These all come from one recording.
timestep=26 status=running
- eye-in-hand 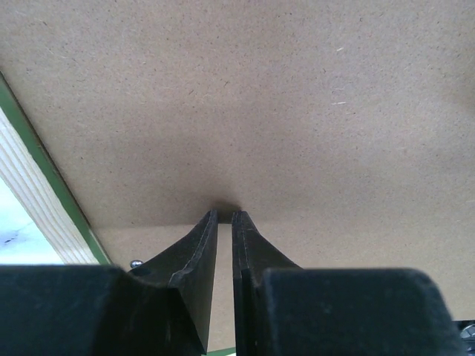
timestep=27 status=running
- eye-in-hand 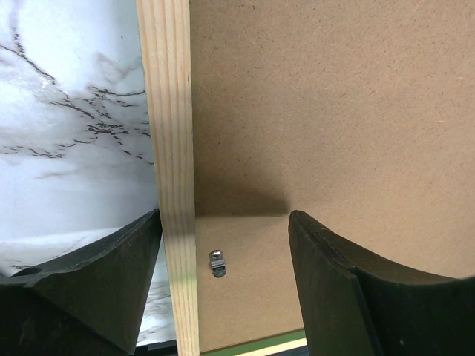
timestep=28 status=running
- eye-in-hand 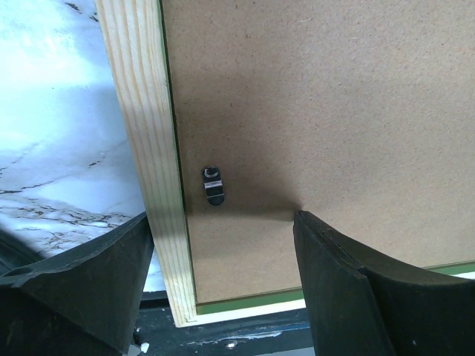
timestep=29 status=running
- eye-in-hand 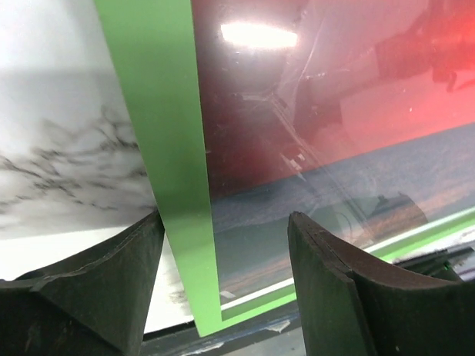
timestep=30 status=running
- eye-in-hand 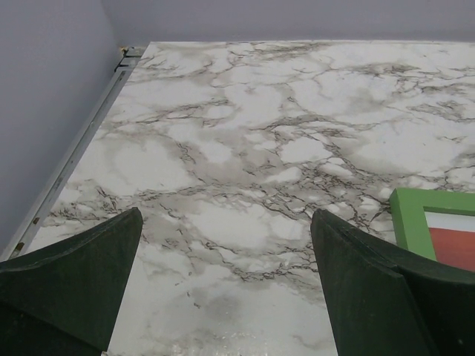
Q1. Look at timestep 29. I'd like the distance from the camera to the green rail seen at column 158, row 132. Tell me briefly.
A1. Looks like 9.6cm.

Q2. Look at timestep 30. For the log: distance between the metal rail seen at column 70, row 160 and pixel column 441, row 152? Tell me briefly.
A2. About 44.4cm, straight-line.

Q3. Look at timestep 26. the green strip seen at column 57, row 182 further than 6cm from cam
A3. yep

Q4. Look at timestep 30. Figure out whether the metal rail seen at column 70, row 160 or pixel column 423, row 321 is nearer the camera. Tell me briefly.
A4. Pixel column 423, row 321 is nearer.

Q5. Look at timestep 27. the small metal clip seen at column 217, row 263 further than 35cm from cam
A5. nope

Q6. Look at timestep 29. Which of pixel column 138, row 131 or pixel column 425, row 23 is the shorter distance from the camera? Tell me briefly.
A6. Looks like pixel column 138, row 131.

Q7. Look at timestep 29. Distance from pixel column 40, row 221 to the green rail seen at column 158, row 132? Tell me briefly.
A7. The distance is about 7.1cm.

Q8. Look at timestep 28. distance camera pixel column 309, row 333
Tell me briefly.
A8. That's 30.6cm.

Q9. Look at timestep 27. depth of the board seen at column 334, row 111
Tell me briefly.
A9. Looks like 13.3cm.

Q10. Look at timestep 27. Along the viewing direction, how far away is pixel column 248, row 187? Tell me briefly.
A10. 14.6cm from the camera.

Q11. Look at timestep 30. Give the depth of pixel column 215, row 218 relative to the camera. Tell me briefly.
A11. Pixel column 215, row 218 sits about 28.8cm away.

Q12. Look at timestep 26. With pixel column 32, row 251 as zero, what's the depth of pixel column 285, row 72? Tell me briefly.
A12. Looks like -4.6cm.

